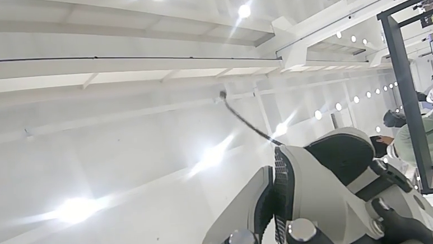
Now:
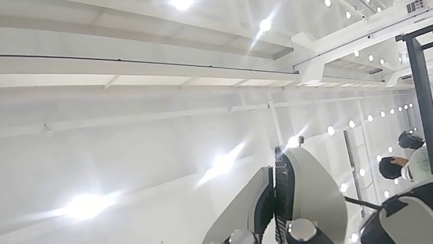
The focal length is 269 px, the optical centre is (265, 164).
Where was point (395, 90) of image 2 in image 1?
[379, 69]
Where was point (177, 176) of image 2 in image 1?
[166, 172]
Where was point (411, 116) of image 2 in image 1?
[396, 95]
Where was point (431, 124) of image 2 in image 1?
[412, 103]
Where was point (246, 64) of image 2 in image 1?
[228, 52]
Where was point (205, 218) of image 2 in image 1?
[198, 211]
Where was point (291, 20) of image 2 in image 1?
[270, 4]
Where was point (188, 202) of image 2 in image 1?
[180, 196]
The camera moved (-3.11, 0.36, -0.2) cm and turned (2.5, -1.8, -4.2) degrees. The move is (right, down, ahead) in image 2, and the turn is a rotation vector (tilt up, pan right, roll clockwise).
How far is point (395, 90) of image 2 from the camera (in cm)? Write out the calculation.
In image 1: (379, 69)
Lens distortion: small
Without the rotation = (379, 69) rotated by (-2.5, 1.8, 4.2) degrees = (394, 90)
Shift in x = 394 - 395 = -1 px, too small to triangulate
Depth: about 684.4 cm
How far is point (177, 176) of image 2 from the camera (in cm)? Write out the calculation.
In image 1: (166, 172)
Lens distortion: small
Without the rotation = (166, 172) rotated by (-2.5, 1.8, 4.2) degrees = (175, 177)
Shift in x = 175 - 177 = -2 px, too small to triangulate
Depth: about 368.1 cm
